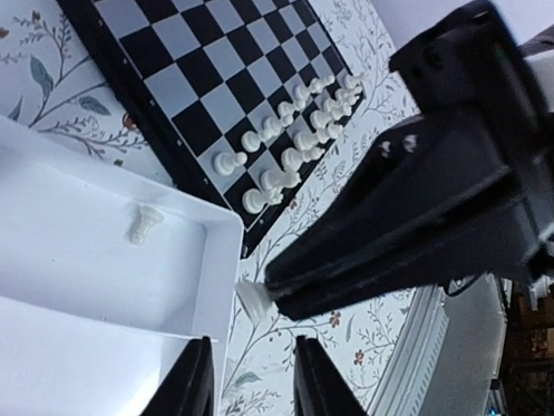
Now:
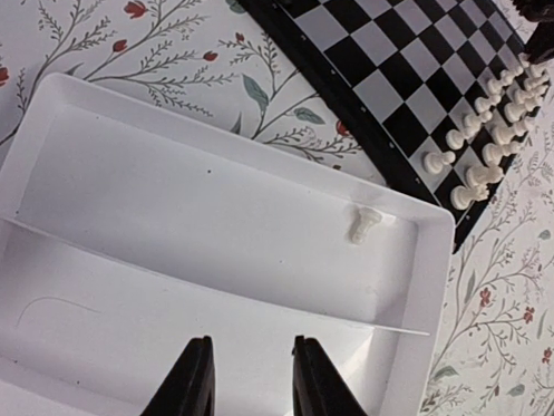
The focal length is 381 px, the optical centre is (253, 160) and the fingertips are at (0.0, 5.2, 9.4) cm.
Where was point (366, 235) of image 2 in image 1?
[147, 236]
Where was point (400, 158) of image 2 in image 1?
[188, 157]
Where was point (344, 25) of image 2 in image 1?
[148, 14]
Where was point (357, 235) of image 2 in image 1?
[137, 236]
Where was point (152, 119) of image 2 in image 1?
out of view
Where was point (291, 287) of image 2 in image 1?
[66, 289]
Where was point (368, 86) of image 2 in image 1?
[161, 79]
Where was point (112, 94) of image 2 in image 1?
out of view
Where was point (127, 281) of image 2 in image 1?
out of view
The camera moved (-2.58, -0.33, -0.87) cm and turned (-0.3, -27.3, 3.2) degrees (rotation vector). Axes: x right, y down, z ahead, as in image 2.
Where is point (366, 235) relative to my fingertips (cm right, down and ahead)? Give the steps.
In image 1: (147, 236)
Lens distortion: too large to triangulate
Depth ≈ 24.2 cm
Right of the camera ≈ 7.5 cm
Down from the camera ≈ 5.0 cm
Offset = (right, down, depth) − fingertips = (7.5, 5.0, 24.2) − (0.0, 5.2, 9.4) = (7.5, -0.2, 14.8) cm
Is that point where the fingertips would close? no
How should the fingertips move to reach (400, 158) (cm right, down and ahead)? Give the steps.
In image 1: (188, 157)
Lens distortion: too large to triangulate
Depth ≈ 24.9 cm
Right of the camera ≈ 10.1 cm
Down from the camera ≈ -0.1 cm
Offset = (right, down, depth) − fingertips = (10.1, -0.1, 24.9) − (0.0, 5.2, 9.4) = (10.1, -5.3, 15.5) cm
Is that point where the fingertips would close? no
